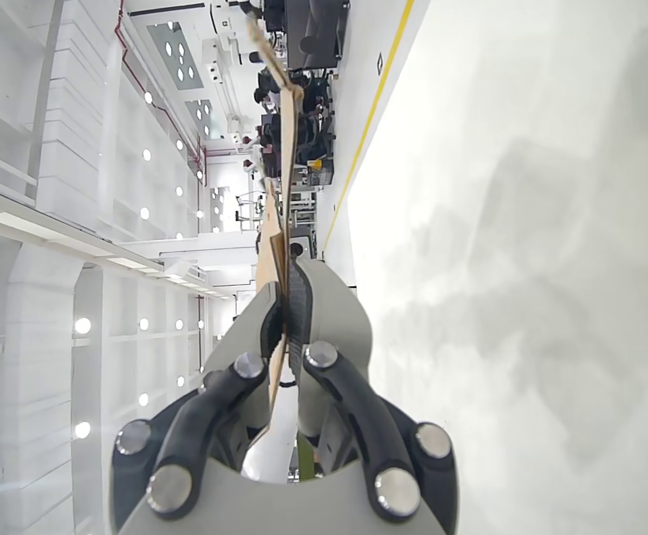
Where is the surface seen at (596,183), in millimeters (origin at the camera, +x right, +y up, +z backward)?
(139, 43, -157)

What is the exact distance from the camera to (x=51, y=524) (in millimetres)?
3201

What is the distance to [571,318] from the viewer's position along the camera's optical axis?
0.179m

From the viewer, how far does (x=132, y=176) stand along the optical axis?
546.7cm

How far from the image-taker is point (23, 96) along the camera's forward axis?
3593 mm

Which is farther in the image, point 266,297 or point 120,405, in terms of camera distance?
point 120,405

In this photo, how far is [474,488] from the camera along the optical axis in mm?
290

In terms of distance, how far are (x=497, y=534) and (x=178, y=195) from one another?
7.995 m

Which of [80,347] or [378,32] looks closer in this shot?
[378,32]

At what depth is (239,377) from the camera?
77 millimetres

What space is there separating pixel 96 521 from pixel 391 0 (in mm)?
6932

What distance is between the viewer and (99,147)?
4.487m

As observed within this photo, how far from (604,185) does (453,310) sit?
18.5 centimetres

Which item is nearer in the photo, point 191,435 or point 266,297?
point 191,435

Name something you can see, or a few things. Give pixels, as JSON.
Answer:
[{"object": "carton", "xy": [285, 149]}]

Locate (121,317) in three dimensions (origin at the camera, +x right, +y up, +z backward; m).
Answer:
(-3.652, -0.888, -5.025)

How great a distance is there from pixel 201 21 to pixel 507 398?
7392 millimetres

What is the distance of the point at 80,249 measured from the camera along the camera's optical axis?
4059 mm
